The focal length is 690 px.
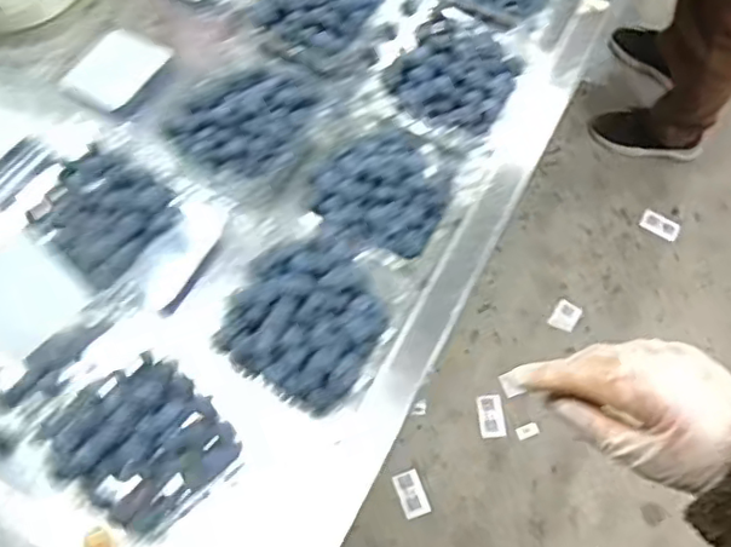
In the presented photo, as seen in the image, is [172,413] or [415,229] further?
[415,229]

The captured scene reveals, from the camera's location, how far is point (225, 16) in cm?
57.9

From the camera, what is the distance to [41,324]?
1.508ft

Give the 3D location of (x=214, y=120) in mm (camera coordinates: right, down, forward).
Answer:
(-112, -113, 515)

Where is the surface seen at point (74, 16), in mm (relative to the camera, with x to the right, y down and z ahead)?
(-251, -221, 598)

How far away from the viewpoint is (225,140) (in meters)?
0.512

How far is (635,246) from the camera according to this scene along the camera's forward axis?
4.625 feet

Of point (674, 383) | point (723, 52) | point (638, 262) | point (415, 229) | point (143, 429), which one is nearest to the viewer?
point (674, 383)

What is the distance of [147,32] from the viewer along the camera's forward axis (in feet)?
1.937

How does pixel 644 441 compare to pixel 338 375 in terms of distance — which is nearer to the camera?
pixel 644 441

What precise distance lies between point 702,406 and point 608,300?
3.528ft

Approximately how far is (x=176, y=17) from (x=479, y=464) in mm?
930

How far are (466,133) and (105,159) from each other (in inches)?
10.60

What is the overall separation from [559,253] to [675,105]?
0.367 m

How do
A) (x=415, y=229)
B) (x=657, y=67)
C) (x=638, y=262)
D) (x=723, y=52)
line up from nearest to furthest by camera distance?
(x=415, y=229) → (x=723, y=52) → (x=638, y=262) → (x=657, y=67)

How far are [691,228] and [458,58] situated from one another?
3.488 feet

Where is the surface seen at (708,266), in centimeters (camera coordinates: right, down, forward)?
(69.2, -1.3, 140.2)

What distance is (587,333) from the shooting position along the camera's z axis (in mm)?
1338

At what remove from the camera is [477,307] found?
1356 mm

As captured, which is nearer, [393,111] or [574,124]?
[393,111]

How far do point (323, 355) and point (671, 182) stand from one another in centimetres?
124.3

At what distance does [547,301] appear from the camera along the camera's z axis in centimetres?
136.8

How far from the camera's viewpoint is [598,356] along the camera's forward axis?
36.3cm
